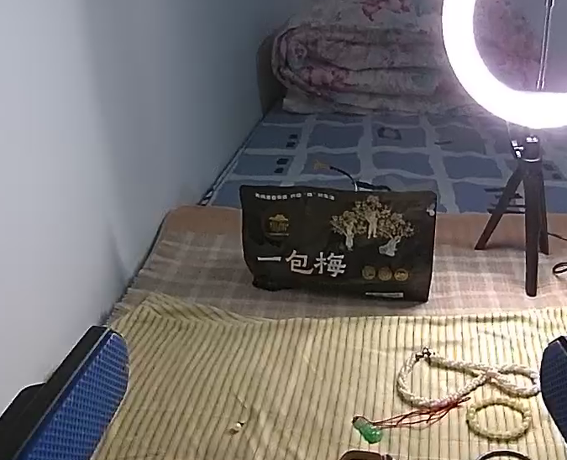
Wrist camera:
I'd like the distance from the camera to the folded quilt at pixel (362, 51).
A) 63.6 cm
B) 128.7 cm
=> B)
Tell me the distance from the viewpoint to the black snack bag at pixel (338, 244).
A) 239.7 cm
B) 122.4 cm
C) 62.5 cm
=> C)
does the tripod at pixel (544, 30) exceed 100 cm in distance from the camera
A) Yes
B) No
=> B)
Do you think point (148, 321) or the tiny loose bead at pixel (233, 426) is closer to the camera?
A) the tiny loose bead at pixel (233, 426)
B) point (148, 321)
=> A)
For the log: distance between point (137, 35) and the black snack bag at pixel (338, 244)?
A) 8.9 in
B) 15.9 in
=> B)
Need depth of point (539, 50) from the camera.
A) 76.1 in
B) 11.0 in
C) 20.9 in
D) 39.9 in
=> C)
